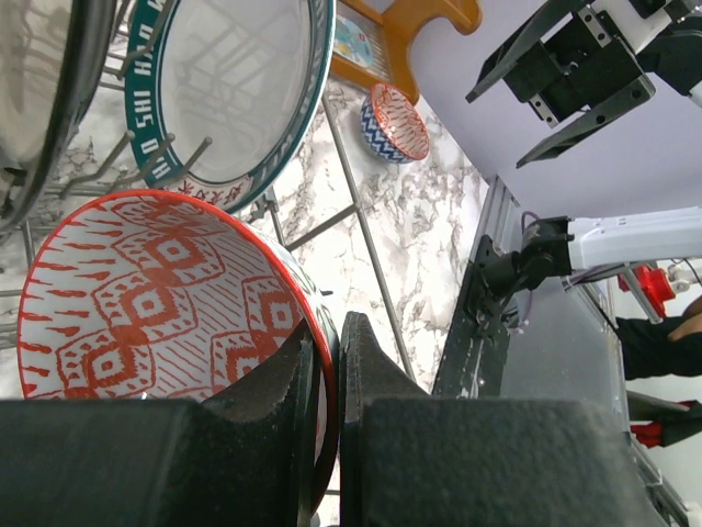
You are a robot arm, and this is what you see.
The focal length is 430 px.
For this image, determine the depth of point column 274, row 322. 16.6 centimeters.
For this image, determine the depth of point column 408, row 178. 65.4 centimeters.
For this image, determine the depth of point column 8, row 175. 19.6 centimeters.
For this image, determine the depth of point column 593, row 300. 107.8 centimeters.
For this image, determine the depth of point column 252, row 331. 17.1 centimeters.
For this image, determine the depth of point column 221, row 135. 28.2 centimeters.
